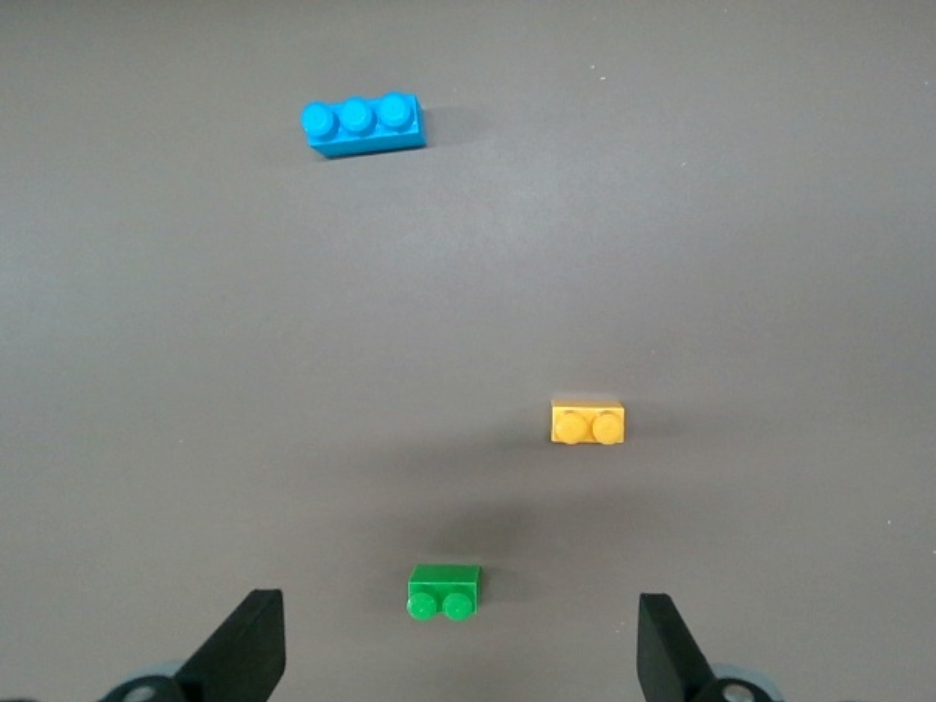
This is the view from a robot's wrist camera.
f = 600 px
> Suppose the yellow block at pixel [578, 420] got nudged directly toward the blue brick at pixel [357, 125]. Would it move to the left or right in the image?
Left
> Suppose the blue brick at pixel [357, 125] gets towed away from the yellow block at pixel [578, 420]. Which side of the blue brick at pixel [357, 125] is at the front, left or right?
Left
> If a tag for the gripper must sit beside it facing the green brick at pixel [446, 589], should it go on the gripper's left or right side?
Left
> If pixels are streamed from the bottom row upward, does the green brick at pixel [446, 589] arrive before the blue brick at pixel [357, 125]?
Yes
